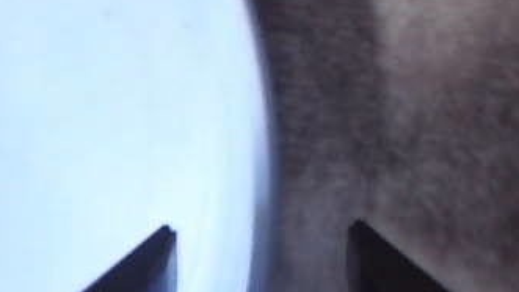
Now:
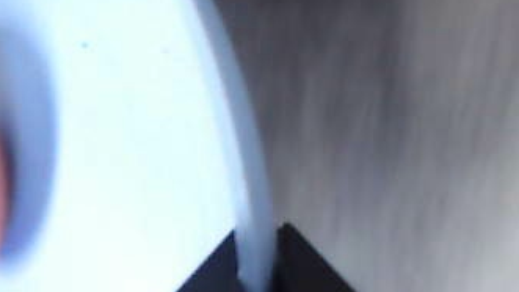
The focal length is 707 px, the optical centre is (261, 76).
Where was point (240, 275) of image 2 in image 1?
on the gripper
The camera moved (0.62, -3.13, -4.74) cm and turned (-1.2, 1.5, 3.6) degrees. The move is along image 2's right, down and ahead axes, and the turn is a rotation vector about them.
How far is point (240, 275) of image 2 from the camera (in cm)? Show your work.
In image 1: it moves with the camera, so can't triangulate
Depth by eye ≈ 10.1 cm
